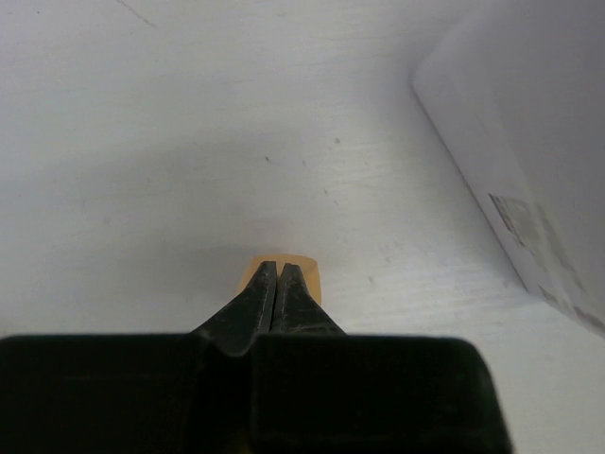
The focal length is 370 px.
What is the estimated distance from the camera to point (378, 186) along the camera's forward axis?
0.19m

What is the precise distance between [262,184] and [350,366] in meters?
0.17

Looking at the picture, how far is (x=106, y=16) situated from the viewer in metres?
0.18

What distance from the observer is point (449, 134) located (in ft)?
0.57

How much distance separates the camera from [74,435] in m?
0.03

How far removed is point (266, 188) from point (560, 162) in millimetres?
126

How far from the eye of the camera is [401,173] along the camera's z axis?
0.624 feet

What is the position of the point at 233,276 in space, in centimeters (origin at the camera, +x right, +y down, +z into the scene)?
(-3.3, 2.5, 20.1)

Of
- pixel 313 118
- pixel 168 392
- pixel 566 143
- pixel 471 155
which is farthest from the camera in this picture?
pixel 313 118

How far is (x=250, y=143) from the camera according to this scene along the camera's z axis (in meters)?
0.19

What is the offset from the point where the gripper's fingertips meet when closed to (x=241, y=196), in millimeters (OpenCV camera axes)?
(-23, -35, 44)

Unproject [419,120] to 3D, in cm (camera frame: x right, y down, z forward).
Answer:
(6.2, -5.5, 18.7)

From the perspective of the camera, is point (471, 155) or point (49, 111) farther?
point (49, 111)

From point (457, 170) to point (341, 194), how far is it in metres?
0.06

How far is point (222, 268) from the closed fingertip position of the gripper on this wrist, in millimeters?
61

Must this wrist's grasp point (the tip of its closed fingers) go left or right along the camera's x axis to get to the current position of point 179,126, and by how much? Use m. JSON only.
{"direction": "left", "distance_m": 0.054}

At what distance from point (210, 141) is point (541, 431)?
0.25 metres

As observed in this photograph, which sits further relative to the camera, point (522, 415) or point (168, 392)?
point (522, 415)

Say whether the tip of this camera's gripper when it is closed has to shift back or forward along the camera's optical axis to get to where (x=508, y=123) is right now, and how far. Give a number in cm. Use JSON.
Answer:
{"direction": "back", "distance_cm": 2.6}

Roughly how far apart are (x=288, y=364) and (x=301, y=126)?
16.8cm

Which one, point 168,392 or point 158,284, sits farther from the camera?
point 158,284

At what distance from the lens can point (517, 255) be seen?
0.18 m

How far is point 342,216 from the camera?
195mm

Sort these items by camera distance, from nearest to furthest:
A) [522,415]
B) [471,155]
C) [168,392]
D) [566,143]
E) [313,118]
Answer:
[168,392] < [566,143] < [471,155] < [313,118] < [522,415]

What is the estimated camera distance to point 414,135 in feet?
0.61

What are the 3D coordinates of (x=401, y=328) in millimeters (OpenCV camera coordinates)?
(59, 54, 205)

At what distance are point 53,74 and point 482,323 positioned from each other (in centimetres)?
26.1
